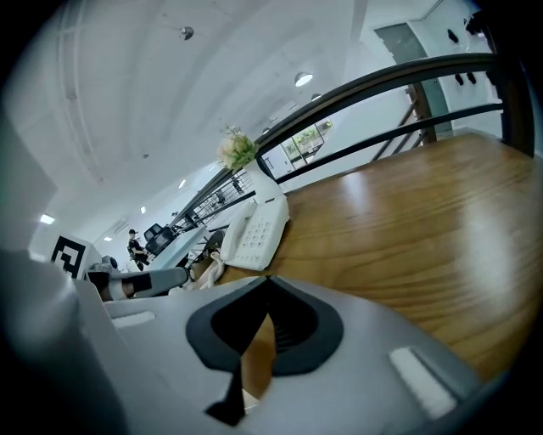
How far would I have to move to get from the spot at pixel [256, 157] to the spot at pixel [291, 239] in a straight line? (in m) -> 0.591
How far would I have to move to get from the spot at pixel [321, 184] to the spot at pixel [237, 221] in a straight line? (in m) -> 0.409
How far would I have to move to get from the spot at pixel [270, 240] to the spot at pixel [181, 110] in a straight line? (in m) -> 5.080
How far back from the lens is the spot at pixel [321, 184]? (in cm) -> 57.2
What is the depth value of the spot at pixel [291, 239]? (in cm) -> 36.9
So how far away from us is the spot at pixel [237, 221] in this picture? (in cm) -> 46.7
